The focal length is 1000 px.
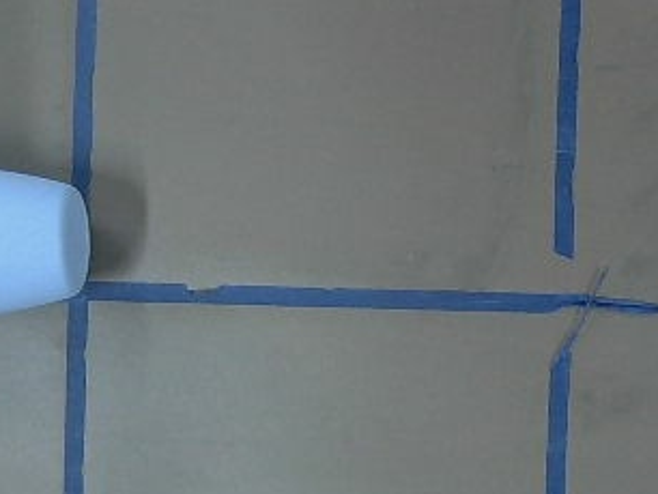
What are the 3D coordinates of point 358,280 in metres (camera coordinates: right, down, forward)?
(0.015, 0.017, 0.503)

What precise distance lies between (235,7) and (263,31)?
1.8 centimetres

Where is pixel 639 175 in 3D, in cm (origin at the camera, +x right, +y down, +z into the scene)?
(15.6, -3.6, 49.0)

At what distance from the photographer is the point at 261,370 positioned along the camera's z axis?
0.508 meters

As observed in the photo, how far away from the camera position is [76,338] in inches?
20.37

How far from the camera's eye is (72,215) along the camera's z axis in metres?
0.476

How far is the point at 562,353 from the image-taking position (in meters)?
0.493

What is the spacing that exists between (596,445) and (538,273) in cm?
9.2

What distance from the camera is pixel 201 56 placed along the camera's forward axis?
0.512m

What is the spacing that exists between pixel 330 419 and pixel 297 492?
1.60 inches

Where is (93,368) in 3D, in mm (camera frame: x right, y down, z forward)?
(-118, 62, 516)

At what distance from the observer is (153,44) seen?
0.514 m

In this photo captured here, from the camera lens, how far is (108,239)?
0.516 meters

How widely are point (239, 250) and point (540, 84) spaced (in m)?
0.172

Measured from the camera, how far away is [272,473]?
50.7cm

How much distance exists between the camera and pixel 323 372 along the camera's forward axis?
0.505 meters

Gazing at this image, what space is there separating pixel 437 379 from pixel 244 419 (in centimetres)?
10.0

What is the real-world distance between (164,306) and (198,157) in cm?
7.7
